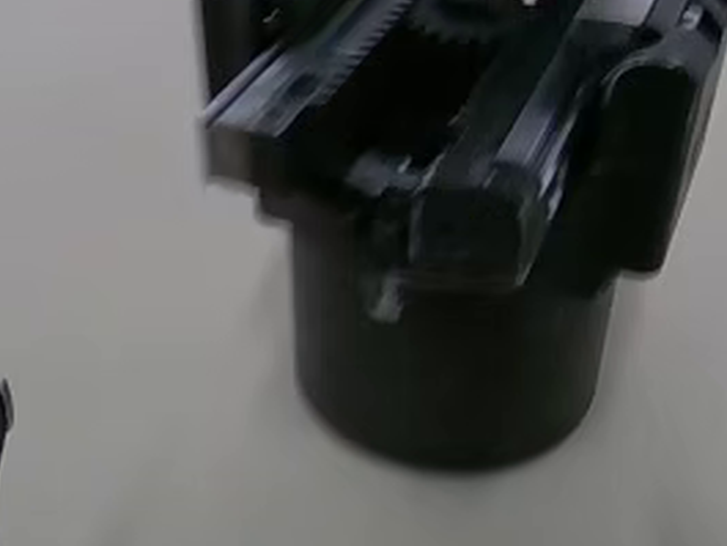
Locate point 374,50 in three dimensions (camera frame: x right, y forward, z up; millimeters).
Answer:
(1, 129, 26)

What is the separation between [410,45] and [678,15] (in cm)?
3.1

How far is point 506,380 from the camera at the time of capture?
144mm

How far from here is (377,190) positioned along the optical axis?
12.1 centimetres

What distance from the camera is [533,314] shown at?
140 mm

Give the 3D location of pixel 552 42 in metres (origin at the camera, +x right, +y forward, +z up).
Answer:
(0.021, 0.126, 0.026)

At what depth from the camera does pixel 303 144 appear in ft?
0.385

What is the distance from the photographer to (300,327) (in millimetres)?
159

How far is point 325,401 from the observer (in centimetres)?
15.7

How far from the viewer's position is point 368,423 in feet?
0.500

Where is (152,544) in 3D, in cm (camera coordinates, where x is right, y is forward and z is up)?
(-2.8, 13.9, -3.6)

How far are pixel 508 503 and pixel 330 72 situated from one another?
0.201 feet

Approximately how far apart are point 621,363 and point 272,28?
73 mm

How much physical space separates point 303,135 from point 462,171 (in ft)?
0.061

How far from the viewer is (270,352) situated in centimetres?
17.0

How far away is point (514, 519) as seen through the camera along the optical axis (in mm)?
142
